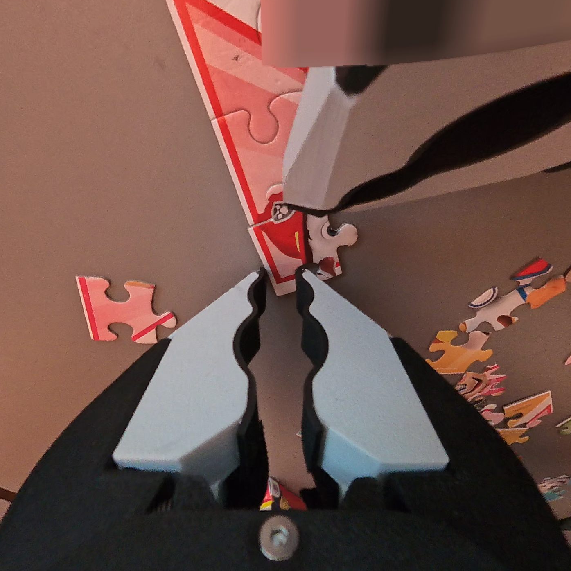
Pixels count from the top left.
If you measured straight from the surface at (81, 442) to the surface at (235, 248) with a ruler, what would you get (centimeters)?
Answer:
9.6
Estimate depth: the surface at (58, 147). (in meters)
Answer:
0.115
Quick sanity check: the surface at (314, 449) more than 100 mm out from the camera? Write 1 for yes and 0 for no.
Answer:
0
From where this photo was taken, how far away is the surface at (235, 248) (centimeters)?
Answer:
14.5
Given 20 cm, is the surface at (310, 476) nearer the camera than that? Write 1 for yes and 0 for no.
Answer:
0
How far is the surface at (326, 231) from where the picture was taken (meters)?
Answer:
0.143
